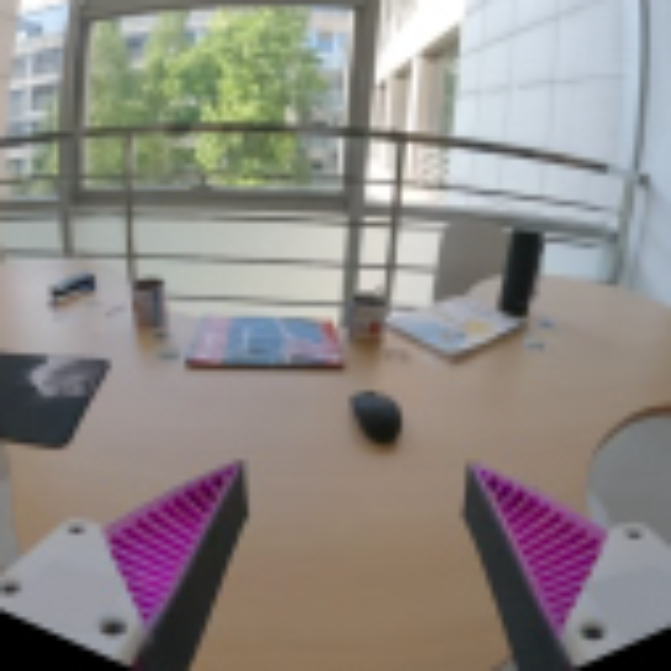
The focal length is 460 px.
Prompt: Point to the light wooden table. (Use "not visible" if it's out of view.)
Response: 346,557

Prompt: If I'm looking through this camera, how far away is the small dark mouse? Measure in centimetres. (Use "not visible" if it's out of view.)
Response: about 62.6 cm

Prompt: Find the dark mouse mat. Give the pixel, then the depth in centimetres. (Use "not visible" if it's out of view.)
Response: 23,398, 61.0 cm

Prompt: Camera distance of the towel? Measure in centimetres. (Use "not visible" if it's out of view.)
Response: not visible

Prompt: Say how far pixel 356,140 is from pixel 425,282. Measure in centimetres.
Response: about 78.1 cm

